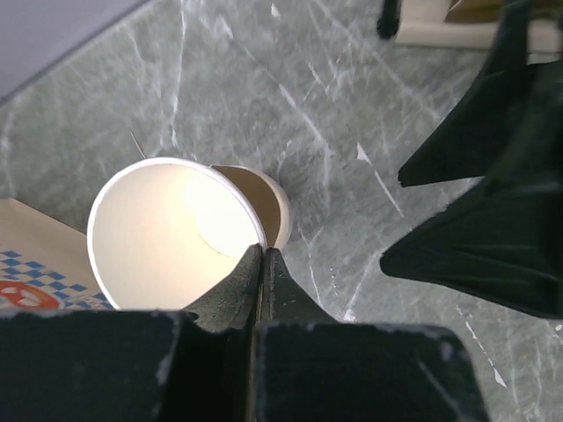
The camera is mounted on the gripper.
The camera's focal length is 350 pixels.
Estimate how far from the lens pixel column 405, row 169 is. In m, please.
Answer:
Roughly 0.246 m from the viewpoint.
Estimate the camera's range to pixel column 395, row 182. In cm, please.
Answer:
It's about 39.5 cm away.
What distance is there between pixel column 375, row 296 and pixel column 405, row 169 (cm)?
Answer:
Close to 20.0 cm.
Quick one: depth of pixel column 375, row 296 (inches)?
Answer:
Roughly 15.7 in.
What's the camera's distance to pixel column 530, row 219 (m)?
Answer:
Maybe 0.134 m.
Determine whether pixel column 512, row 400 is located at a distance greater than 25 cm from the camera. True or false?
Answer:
true
